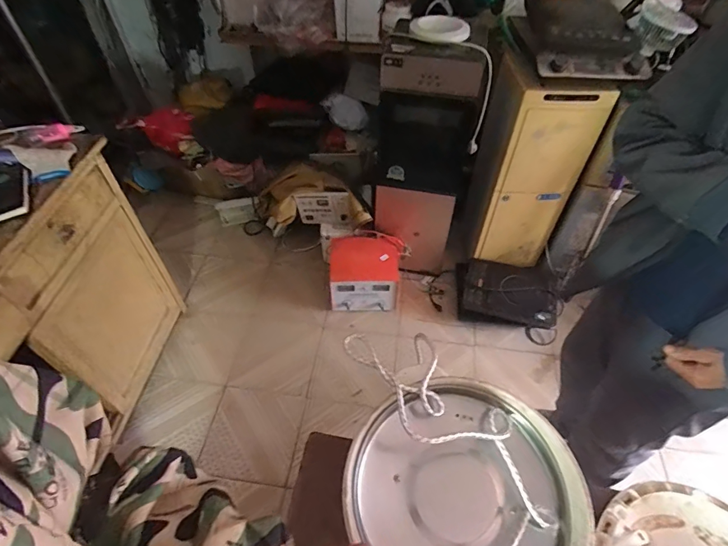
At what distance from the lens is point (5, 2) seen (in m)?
1.194

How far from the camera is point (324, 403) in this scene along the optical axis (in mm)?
1451

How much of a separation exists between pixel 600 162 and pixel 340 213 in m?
0.884

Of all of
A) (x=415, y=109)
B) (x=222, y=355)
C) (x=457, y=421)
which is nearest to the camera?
(x=457, y=421)

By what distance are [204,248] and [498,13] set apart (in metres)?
1.378

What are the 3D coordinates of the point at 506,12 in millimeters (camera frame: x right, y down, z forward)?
(461, -844, 1378)

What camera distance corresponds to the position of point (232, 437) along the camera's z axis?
4.530 ft

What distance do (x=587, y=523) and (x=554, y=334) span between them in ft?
4.079

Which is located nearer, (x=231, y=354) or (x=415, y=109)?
(x=415, y=109)

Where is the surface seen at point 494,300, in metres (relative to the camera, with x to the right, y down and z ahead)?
(0.484, 0.101, 1.575)

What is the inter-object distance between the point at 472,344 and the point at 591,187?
67.8cm

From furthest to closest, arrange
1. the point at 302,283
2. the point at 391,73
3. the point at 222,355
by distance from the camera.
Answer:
the point at 302,283
the point at 222,355
the point at 391,73

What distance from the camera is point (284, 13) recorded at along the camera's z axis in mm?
1245

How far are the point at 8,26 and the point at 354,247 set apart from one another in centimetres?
124.0

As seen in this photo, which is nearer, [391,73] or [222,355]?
[391,73]

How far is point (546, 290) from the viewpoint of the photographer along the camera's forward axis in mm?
1618

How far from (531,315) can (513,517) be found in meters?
1.178

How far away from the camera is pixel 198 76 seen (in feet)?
5.062

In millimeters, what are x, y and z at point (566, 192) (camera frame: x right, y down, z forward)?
(701, -278, 1473)

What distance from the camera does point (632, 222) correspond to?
72.7 cm

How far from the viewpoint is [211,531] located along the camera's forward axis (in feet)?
1.029

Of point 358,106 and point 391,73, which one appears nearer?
point 391,73

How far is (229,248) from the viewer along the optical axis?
69.33 inches
